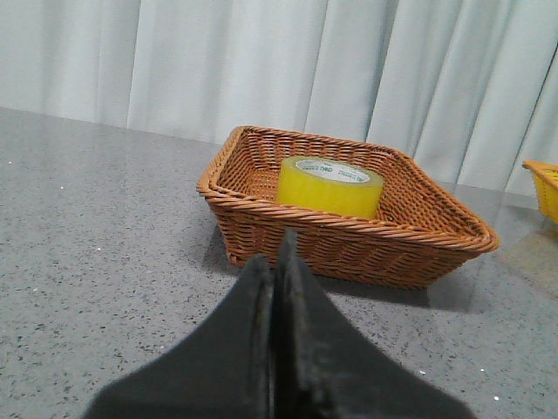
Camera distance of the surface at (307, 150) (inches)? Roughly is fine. 25 in
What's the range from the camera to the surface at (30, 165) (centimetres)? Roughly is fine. 51 cm
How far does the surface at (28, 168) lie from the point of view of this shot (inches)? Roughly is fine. 19 in
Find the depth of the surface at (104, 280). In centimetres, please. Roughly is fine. 30 cm
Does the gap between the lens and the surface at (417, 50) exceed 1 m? no
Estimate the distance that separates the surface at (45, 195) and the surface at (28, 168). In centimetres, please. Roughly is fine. 9 cm
